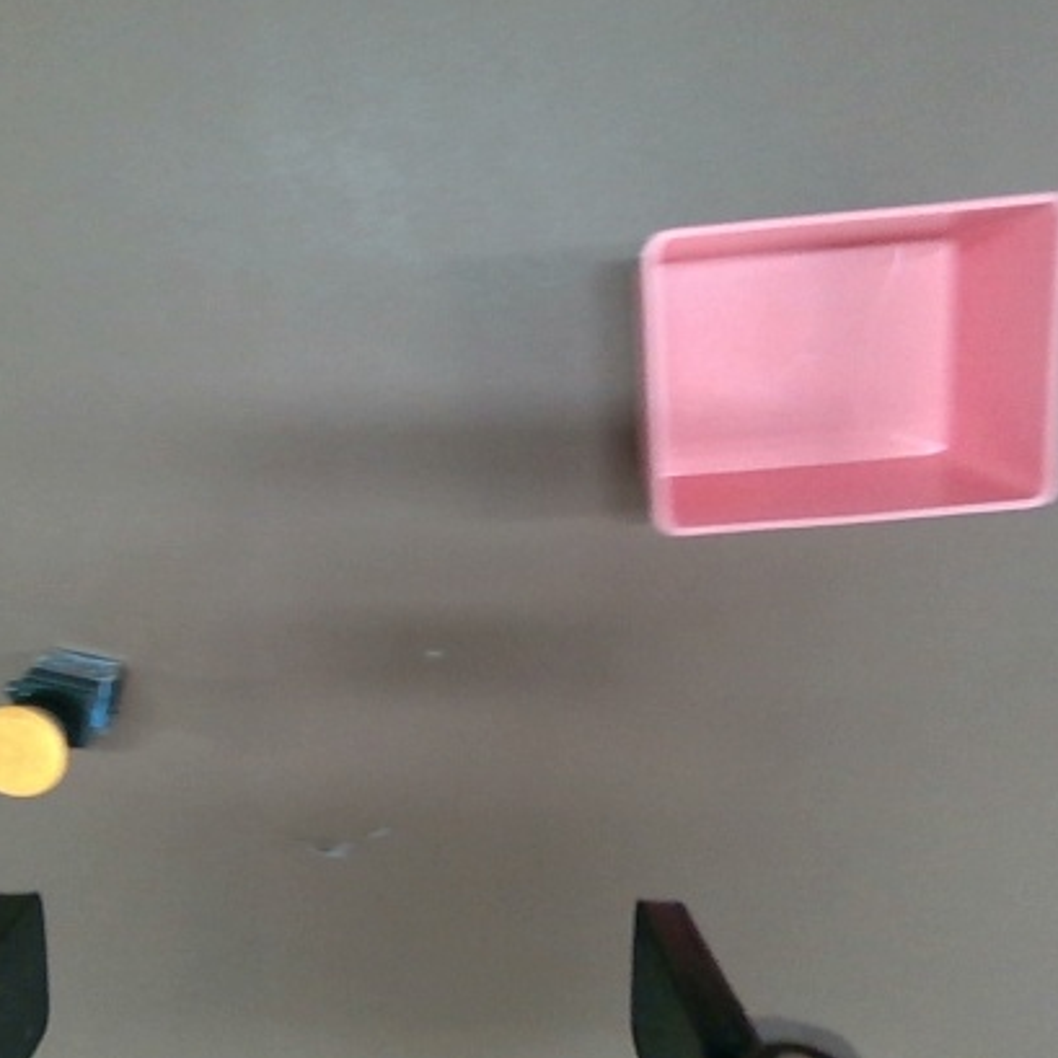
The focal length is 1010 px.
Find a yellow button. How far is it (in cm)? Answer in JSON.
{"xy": [14, 741], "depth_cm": 39.7}
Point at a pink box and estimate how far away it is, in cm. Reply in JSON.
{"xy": [860, 366], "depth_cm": 41.7}
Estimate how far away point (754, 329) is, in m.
0.415
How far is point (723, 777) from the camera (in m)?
0.469
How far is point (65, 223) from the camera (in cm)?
41.9
